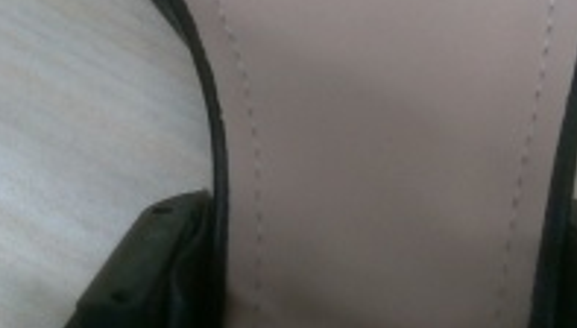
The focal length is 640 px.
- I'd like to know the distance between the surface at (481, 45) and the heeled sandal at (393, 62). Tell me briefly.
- It comes to 0.4 in.
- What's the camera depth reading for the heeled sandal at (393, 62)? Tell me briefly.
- Approximately 3.1 in.
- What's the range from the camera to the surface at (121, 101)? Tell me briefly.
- Roughly 4.6 in from the viewpoint.
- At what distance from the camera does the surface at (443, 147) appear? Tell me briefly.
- Depth: 3.1 in.
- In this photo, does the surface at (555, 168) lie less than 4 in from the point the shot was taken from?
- Yes.
